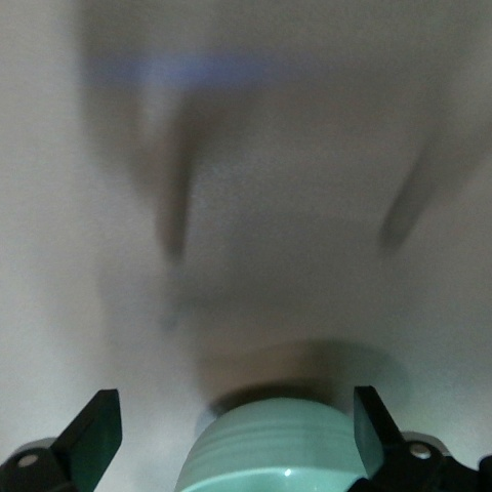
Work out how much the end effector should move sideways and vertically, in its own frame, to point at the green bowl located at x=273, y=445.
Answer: Right: 1.5 centimeters; down: 4.0 centimeters
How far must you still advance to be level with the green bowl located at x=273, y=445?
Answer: 2.5 centimeters
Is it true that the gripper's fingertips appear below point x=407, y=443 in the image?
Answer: No
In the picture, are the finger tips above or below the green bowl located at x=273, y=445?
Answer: Above
